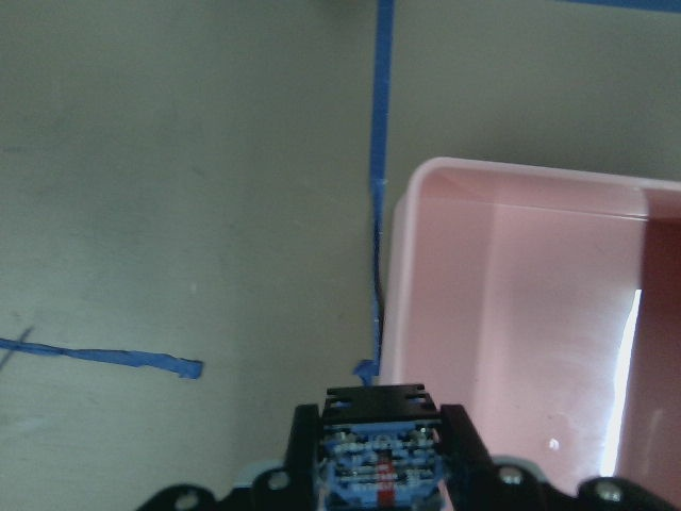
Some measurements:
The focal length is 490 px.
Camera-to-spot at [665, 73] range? 30.3 centimeters
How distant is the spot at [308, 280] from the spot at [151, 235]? 9.9 centimeters
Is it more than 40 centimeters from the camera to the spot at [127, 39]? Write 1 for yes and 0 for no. 0
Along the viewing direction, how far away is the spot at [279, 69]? 29.5 centimeters
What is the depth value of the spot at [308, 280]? 30.5 centimeters
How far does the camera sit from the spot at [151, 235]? 30.1 centimeters
